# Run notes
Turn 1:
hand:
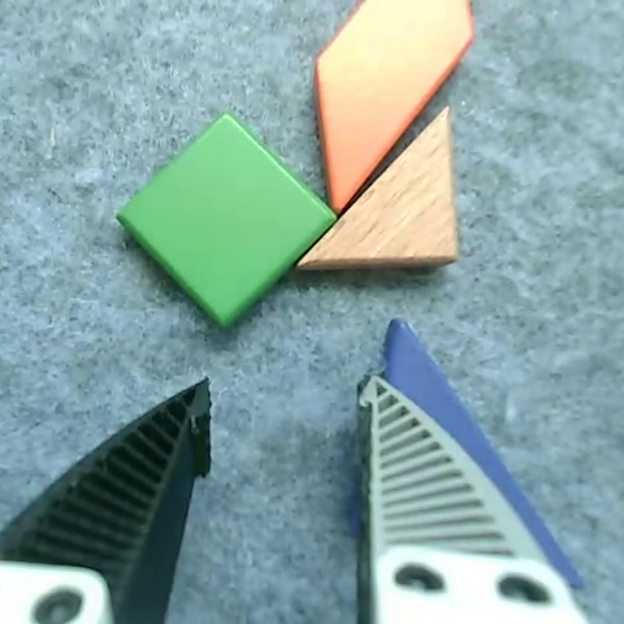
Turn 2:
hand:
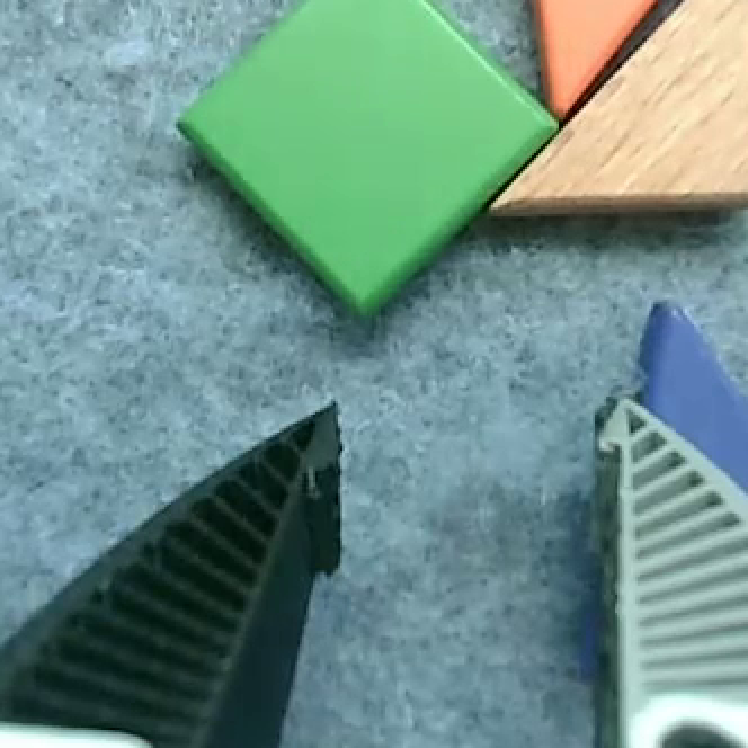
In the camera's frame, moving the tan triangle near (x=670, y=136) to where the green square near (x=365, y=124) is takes 38 millimetres left, 2 millimetres up and 1 millimetre forward.
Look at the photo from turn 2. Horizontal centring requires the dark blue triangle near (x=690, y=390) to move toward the left.
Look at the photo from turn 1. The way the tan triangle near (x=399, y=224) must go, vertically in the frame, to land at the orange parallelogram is up.
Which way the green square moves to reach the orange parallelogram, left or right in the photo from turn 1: right.
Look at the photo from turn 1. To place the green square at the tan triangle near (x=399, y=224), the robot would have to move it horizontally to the right in the image.
